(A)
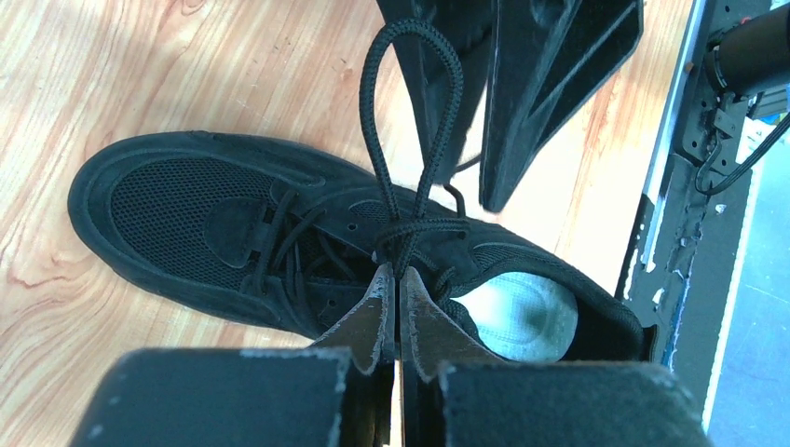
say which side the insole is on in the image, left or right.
right
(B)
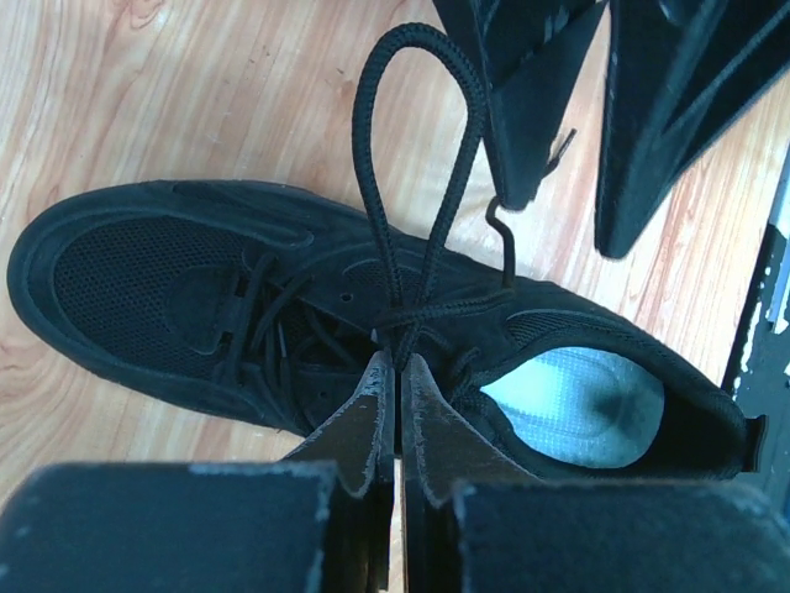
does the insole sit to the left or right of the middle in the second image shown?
right
